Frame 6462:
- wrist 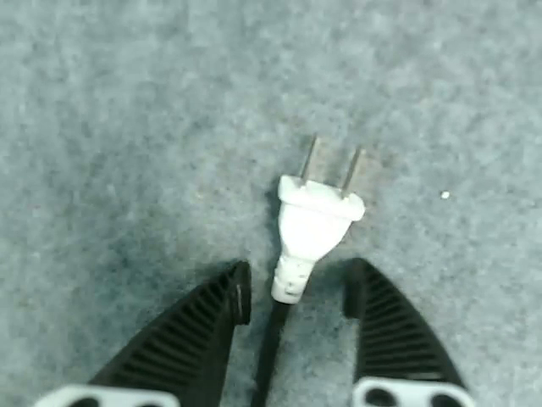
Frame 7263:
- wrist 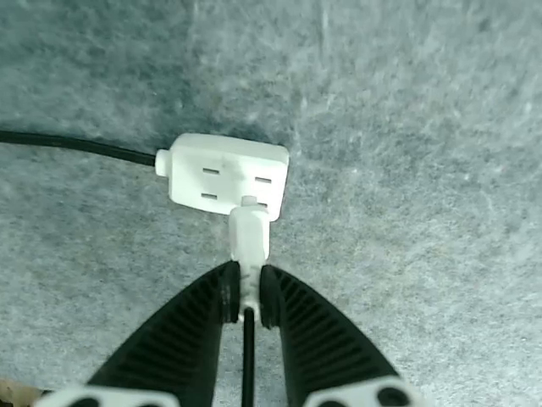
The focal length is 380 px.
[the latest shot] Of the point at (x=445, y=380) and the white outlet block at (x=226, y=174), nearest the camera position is the white outlet block at (x=226, y=174).
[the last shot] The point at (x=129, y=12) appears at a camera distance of 15 centimetres.
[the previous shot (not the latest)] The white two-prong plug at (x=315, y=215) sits 11 centimetres from the camera.
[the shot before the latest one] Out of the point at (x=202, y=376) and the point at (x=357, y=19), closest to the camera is the point at (x=202, y=376).
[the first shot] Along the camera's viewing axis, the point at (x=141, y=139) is 13 centimetres out.
